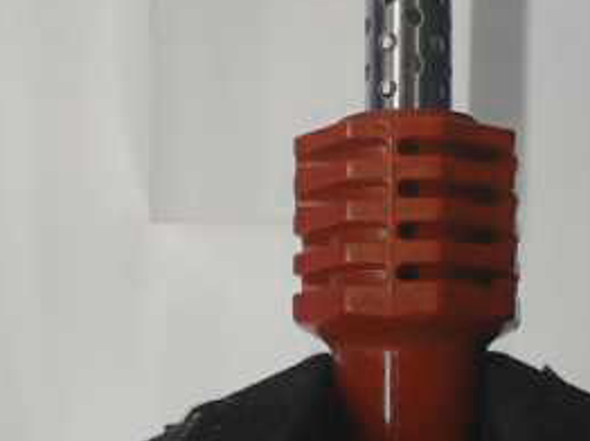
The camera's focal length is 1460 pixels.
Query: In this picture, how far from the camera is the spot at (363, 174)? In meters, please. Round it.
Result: around 0.15 m
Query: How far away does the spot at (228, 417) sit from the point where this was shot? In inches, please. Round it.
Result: around 5 in
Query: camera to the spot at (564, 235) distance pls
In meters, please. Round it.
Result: around 0.28 m
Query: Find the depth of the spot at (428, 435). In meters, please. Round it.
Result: around 0.15 m
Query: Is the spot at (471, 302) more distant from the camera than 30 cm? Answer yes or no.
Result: no
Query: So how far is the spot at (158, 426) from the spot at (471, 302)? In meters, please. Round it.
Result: around 0.14 m
